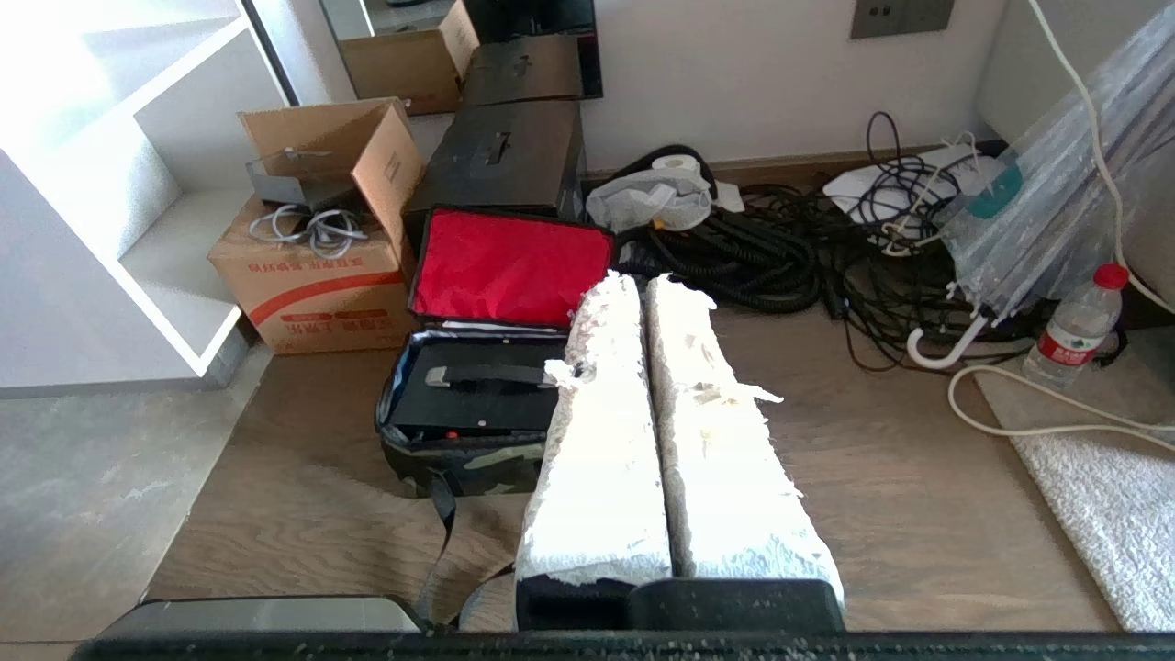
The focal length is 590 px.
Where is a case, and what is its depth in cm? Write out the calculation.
Position in the image: (508, 272)
Endpoints: (451, 491), (525, 215)
Apparent size = √((525 - 451)² + (491 - 215)²) = 286 px
Real size ≈ 41.8 cm
Depth = focal length × real size / apparent size = 590 × 41.8 / 286 = 86.2 cm
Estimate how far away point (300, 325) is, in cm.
103.7
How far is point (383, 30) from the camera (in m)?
1.131
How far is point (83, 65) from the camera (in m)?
0.940
